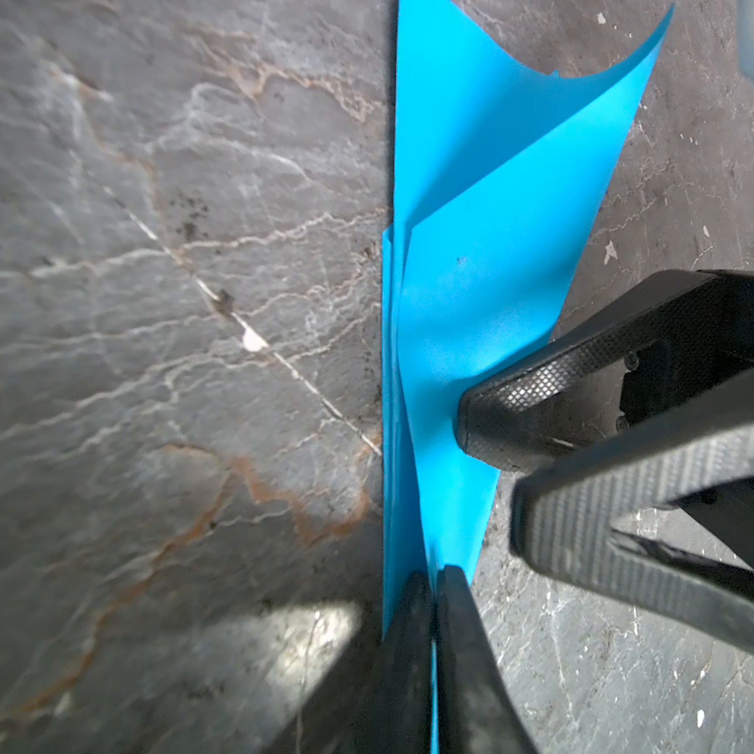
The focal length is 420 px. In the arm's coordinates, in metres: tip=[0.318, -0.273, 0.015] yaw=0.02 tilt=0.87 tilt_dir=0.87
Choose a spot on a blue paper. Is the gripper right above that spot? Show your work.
Blue paper: pixel (482, 261)
Going straight down, the gripper lands at: (415, 594)
Offset right in the image ≈ 0.012 m
Offset up in the image ≈ 0.075 m
Image right, in the arm's axes = (cos(yaw), sin(yaw)) = (cos(0.02), sin(0.02)) = (1.000, 0.020)
Image up, in the arm's axes = (-sin(yaw), cos(yaw)) = (-0.020, 1.000)
Move = offset right × image right + offset up × image up = 0.012 × (1.000, 0.020) + 0.075 × (-0.020, 1.000) = (0.011, 0.075) m
New position = tip + move = (0.318, -0.273) + (0.011, 0.075) = (0.329, -0.198) m
Distance to move = √(0.011² + 0.075²) = 0.076 m
Lined up (within 0.02 m)? 0.076 ≥ 0.02, so no
